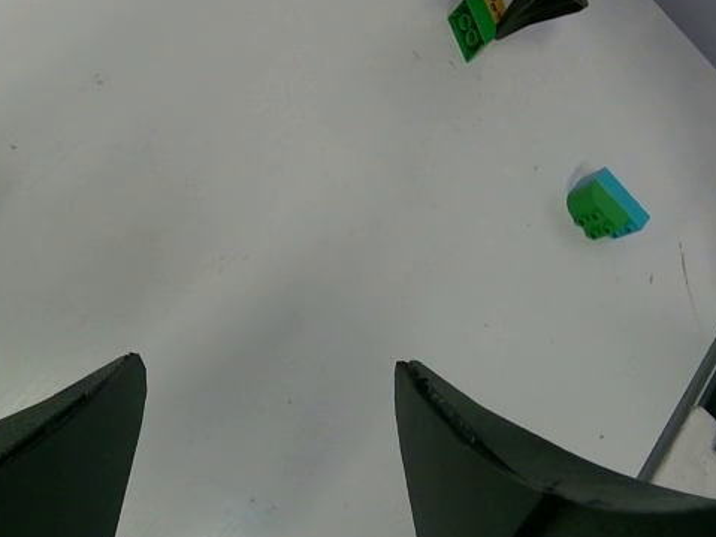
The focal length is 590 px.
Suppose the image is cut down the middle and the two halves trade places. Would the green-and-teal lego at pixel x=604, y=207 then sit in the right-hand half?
no

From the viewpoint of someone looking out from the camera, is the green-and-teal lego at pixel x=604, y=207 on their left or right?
right

